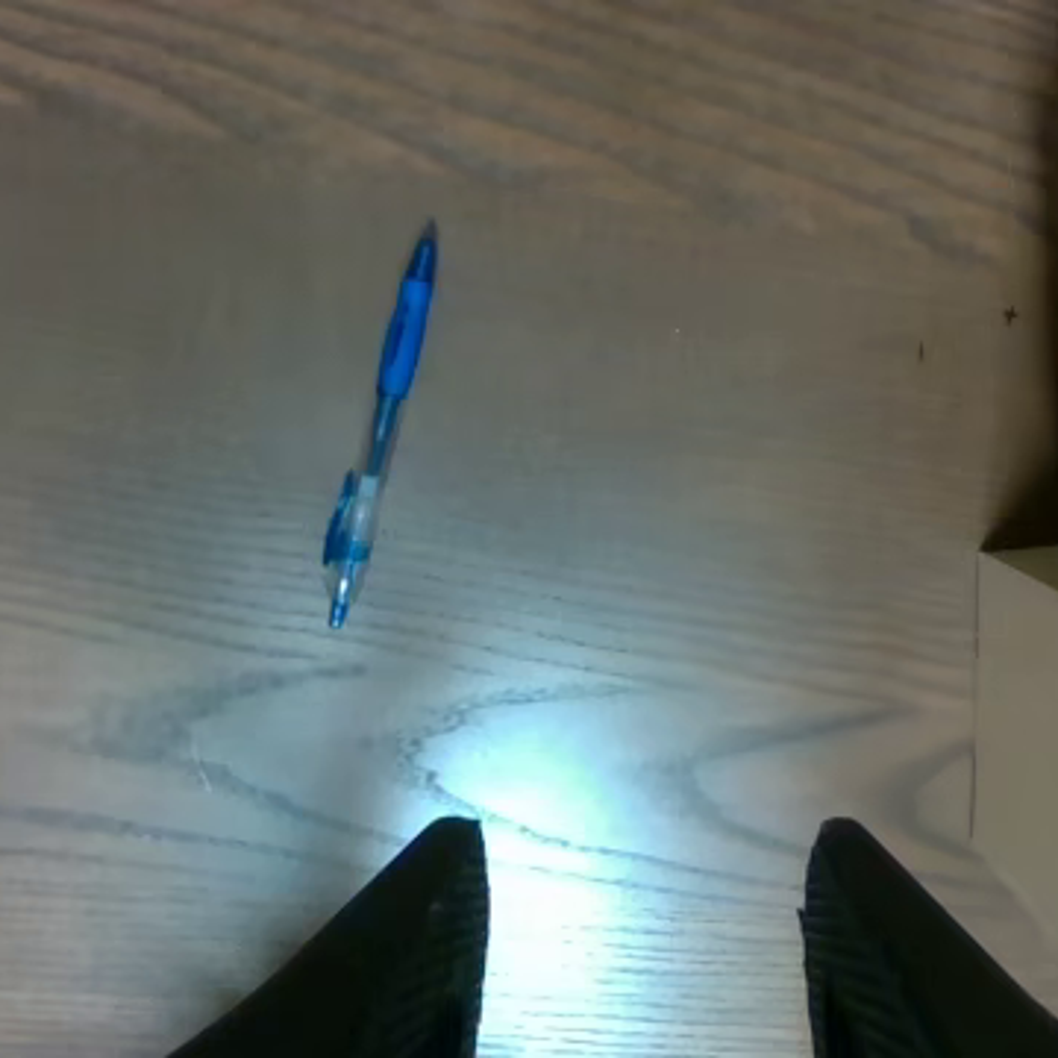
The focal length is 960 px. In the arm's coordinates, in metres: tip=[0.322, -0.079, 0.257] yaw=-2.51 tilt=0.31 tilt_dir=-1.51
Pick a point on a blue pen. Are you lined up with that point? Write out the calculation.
Blue pen: pixel (354, 518)
Going straight down, the gripper lands at: (512, 478)
Gap right in the picture ≈ -0.057 m
Gap up in the picture ≈ -0.014 m
Picture right, in the arm's axes = (cos(yaw), sin(yaw)) = (cos(-2.51), sin(-2.51)) = (-0.807, -0.590)
Picture up, in the arm's axes = (-sin(yaw), cos(yaw)) = (0.590, -0.807)
Move = gap right × picture right + gap up × picture up = -0.057 × (-0.807, -0.590) + (-0.014) × (0.590, -0.807) = (0.038, 0.045) m
New position = tip + move = (0.322, -0.079) + (0.038, 0.045) = (0.360, -0.034) m
Length of the move = √(0.038² + 0.045²) = 0.059 m
Lined up (within 0.02 m)? 0.059 ≥ 0.02, so no
